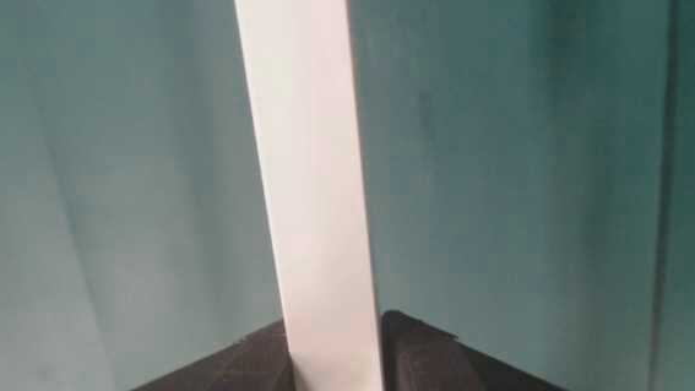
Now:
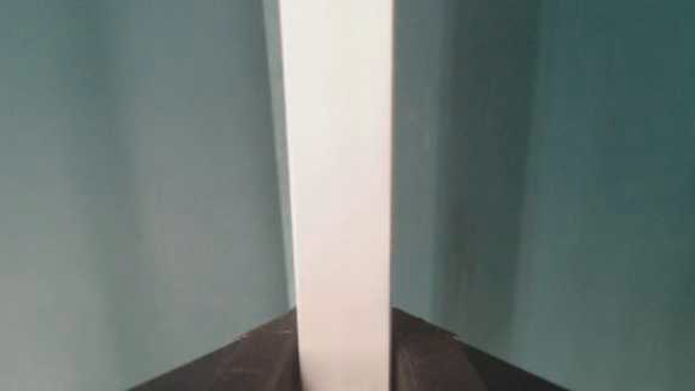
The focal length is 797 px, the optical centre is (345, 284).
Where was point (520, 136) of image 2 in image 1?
[457, 45]
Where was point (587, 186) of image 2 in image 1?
[507, 77]
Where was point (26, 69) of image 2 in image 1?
[133, 24]
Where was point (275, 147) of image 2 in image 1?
hidden
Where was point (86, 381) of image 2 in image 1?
[176, 247]
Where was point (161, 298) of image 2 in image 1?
[225, 180]
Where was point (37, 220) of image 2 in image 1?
[141, 128]
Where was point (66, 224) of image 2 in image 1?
[160, 130]
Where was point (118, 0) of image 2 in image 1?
out of view
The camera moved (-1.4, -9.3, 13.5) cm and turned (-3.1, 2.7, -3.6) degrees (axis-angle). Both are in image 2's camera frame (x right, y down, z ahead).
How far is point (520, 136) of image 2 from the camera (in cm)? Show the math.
In image 1: (457, 45)
Lens distortion: small
Corrected for the turn = (457, 45) rotated by (3.1, -2.7, 3.6) degrees = (437, 5)
Parallax in y = 5 - 136 = -131 px
Pixels from centre = 5 - 284 = -279 px
Depth = (focal length * move down - pixels from centre * move ahead) / parallax = (797 * (-9.3) - (-279) * 13.5) / (-131) = (-7412.1 - (-3766.5)) / (-131) = -3645.6 / (-131) = 27.8 cm
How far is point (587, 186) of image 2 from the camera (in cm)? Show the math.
In image 1: (507, 77)
Lens distortion: small
Corrected for the turn = (507, 77) rotated by (3.1, -2.7, 3.6) degrees = (484, 42)
Parallax in y = 42 - 186 = -144 px
Pixels from centre = 42 - 284 = -242 px
Depth = (focal length * move down - pixels from centre * move ahead) / parallax = (797 * (-9.3) - (-242) * 13.5) / (-144) = (-7412.1 - (-3267)) / (-144) = -4145.1 / (-144) = 28.8 cm
